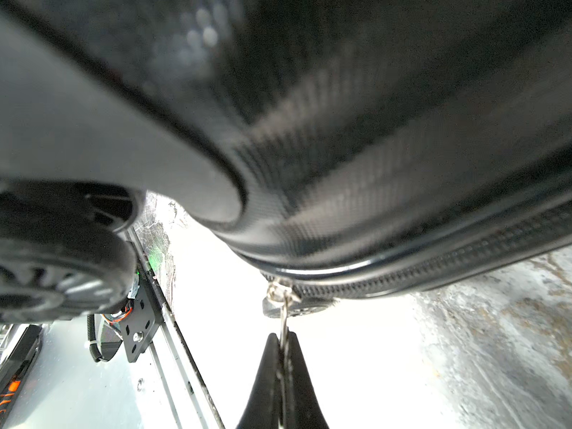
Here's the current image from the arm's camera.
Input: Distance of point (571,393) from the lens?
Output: 4.4 inches.
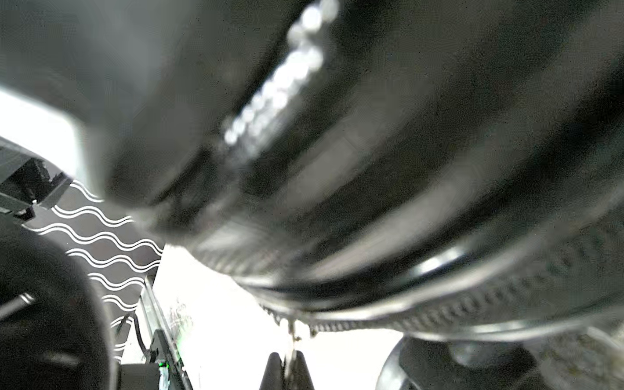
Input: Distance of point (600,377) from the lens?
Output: 4.3 inches.
